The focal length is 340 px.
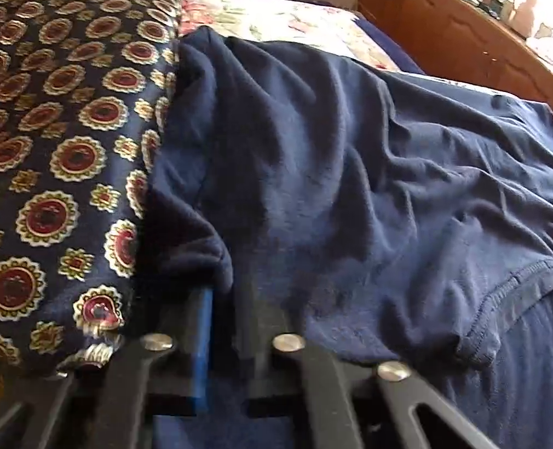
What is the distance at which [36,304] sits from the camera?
0.07m

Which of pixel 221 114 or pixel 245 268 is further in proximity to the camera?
pixel 221 114

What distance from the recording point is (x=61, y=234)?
2.96 inches

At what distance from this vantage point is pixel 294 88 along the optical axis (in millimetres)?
169

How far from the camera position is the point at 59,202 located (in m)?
0.08

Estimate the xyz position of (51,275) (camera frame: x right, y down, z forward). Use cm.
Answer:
(-5.5, 1.4, 7.0)

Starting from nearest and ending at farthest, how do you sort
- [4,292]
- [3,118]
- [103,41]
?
[4,292]
[3,118]
[103,41]

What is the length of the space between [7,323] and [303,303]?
0.327 ft

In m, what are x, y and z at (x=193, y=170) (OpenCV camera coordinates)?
(-0.034, -0.022, 0.133)

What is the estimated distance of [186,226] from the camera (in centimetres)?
11.1

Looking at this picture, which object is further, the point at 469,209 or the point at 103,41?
the point at 469,209

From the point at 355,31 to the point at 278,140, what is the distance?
1.14 meters

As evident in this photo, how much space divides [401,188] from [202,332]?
0.13 metres

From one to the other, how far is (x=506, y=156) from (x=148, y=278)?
282 millimetres

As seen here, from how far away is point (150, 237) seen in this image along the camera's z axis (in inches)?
4.27

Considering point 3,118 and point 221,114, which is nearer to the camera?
point 3,118

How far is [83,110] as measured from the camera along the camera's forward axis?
93 millimetres

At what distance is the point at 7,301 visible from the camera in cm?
6.4

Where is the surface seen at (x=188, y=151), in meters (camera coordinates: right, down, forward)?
(-0.036, -0.030, 0.134)

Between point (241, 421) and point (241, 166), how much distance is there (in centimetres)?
10.0

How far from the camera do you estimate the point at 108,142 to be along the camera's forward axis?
9.2cm

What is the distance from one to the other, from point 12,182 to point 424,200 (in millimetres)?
184

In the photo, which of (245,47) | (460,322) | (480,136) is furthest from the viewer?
(480,136)
